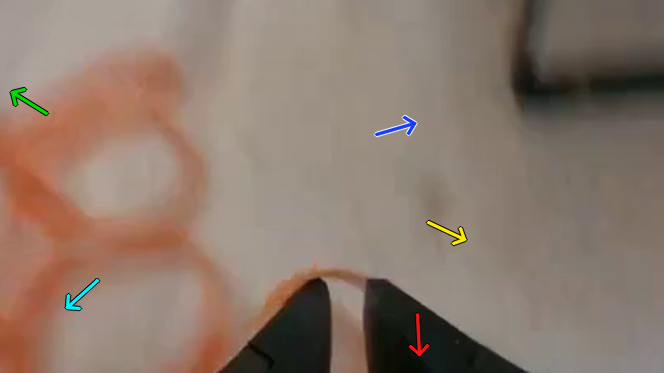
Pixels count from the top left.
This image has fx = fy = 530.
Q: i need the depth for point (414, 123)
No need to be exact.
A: Somewhere near 18 centimeters.
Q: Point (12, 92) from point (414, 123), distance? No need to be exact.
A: 18 centimeters
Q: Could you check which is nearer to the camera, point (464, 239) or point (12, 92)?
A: Point (464, 239), it seems.
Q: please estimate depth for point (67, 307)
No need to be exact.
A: Roughly 17 centimeters from the viewpoint.
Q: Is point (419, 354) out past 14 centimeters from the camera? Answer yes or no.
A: no
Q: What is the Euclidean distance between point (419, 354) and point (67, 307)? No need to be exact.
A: Approximately 14 centimeters.
